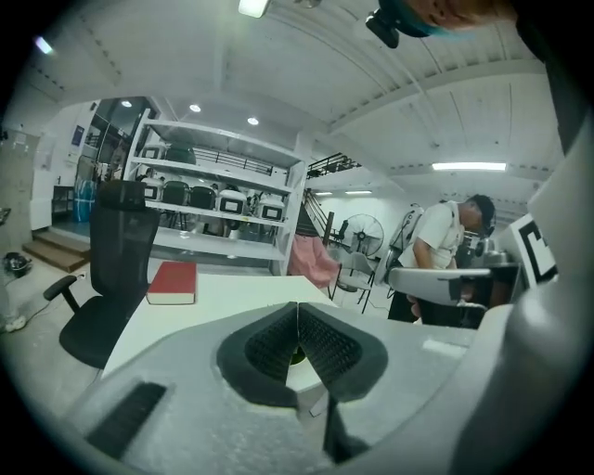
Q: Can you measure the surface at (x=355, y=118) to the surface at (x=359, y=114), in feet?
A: Around 0.3ft
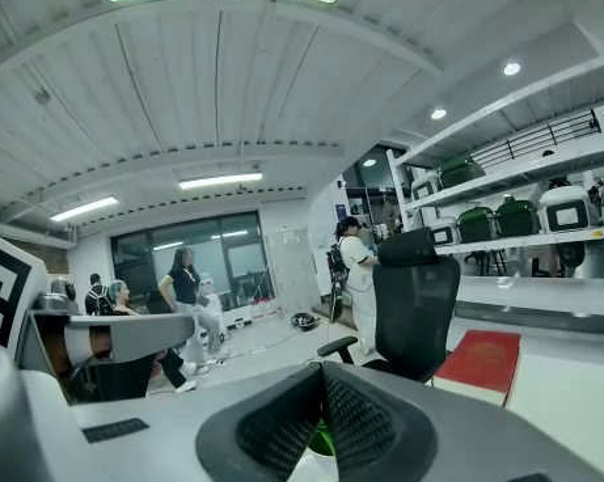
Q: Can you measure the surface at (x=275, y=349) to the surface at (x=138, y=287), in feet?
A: Around 12.2ft
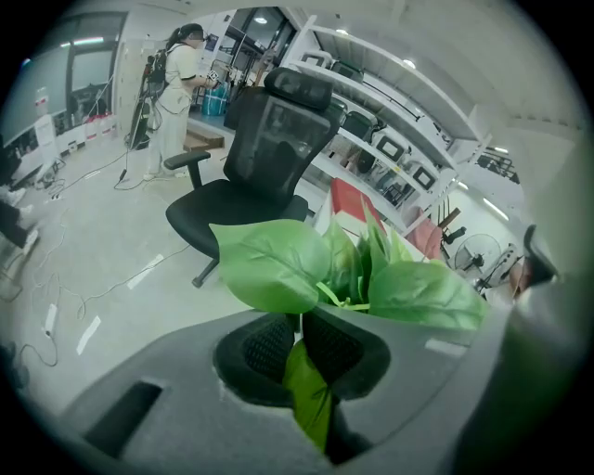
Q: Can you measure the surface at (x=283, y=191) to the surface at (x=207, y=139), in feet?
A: Around 7.2ft
